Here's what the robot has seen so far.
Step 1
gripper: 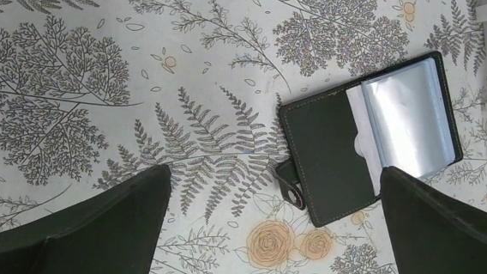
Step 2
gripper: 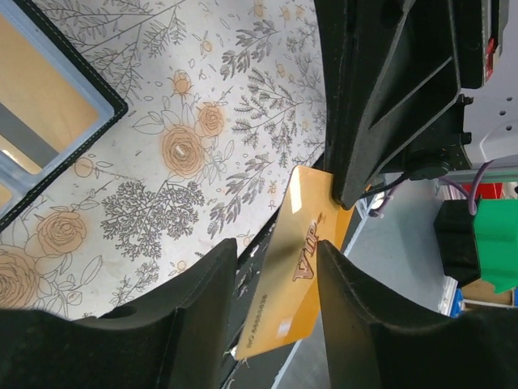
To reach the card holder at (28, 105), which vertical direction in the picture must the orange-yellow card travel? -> up
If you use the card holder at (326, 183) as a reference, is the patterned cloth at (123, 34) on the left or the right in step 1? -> left
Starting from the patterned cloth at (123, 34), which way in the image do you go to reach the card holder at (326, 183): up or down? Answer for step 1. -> down
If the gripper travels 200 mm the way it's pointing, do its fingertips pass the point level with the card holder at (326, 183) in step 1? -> yep
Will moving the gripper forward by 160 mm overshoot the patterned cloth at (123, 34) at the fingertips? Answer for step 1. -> yep
